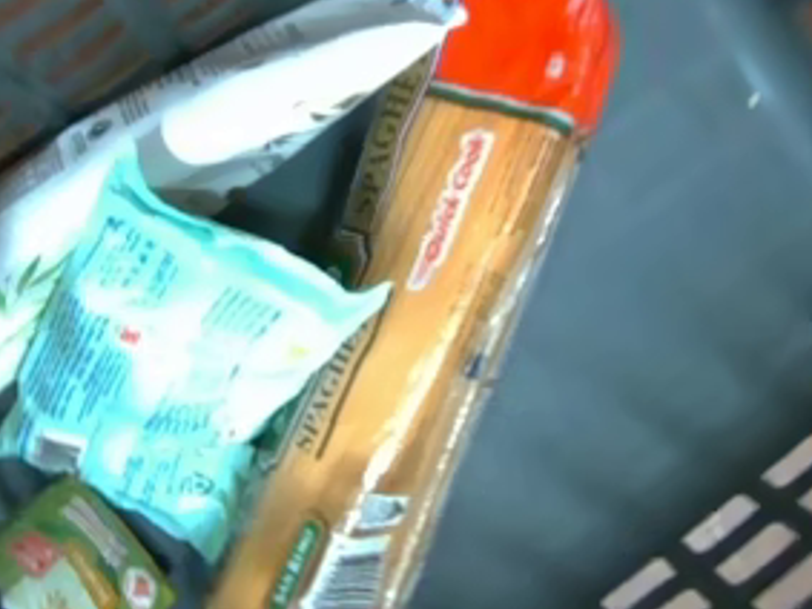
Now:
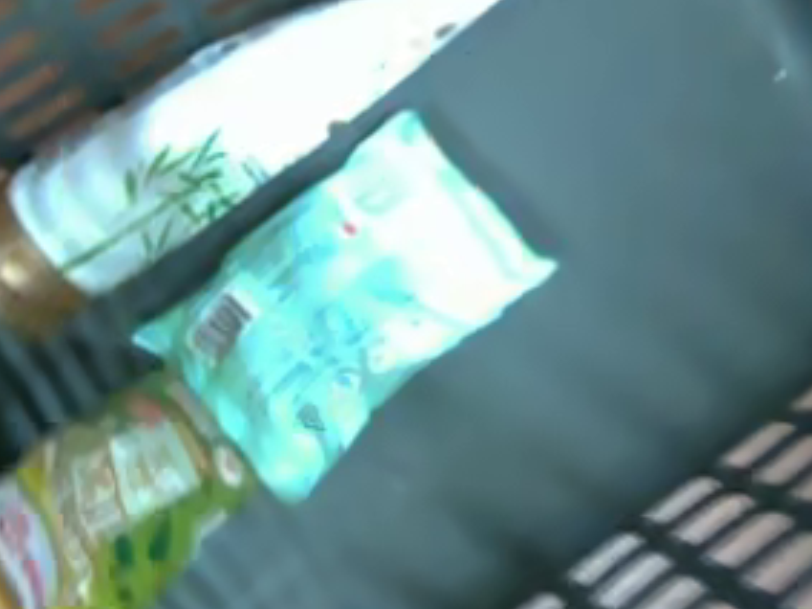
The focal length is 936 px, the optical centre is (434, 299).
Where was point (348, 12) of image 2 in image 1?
[234, 91]
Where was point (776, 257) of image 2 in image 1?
[747, 303]
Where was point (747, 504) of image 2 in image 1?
[705, 605]
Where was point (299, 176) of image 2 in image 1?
hidden
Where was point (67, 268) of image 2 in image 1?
out of view
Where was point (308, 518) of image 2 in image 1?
out of view
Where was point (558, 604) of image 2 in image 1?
out of view
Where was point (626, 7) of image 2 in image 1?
hidden
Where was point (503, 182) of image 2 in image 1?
hidden
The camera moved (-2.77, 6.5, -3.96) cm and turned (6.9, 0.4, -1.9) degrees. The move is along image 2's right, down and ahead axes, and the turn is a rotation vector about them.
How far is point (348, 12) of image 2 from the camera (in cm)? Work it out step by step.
Same point in image 1: (234, 91)
Lens distortion: small
Without the rotation = (234, 91) rotated by (-6.9, -0.4, 1.9) degrees = (236, 200)
Parallax in y = 200 − 12 = 188 px
Pixels from centre = 200 − 299 = -99 px
Depth = (focal length × move down − pixels from centre × move ahead) ÷ parallax = (936 × 6.5 − (-99) × (-3.96)) ÷ 188 = (6084 − 392.04) ÷ 188 = 5691.96 ÷ 188 = 30.3 cm
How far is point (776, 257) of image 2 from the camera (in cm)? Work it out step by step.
Same point in image 1: (747, 303)
Lens distortion: small
Without the rotation = (747, 303) rotated by (-6.9, -0.4, 1.9) degrees = (740, 427)
Parallax in y = 427 − 257 = 170 px
Pixels from centre = 427 − 299 = 128 px
Depth = (focal length × move down − pixels from centre × move ahead) ÷ parallax = (936 × 6.5 − 128 × (-3.96)) ÷ 170 = (6084 − (-506.88)) ÷ 170 = 6590.88 ÷ 170 = 38.8 cm
